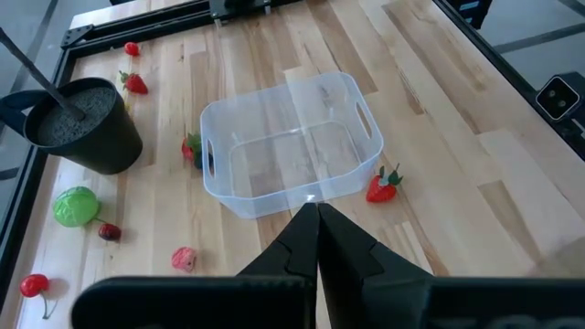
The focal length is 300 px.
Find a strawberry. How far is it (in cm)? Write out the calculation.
Position in the image: (380, 193)
Edges: (373, 178), (395, 187)
Span in the image = √((395 − 373)² + (187 − 178)²) = 24 px
Actual span ≈ 2.7 cm
Depth = focal length × actual span / span in the image = 300 × 2.7 / 24 = 33.8 cm
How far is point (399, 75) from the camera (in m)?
0.462
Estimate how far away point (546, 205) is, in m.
0.327
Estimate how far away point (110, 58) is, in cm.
58.9
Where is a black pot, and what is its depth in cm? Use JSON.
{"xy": [106, 150], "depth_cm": 38.5}
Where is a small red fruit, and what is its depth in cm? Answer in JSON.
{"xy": [131, 47], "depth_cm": 56.9}
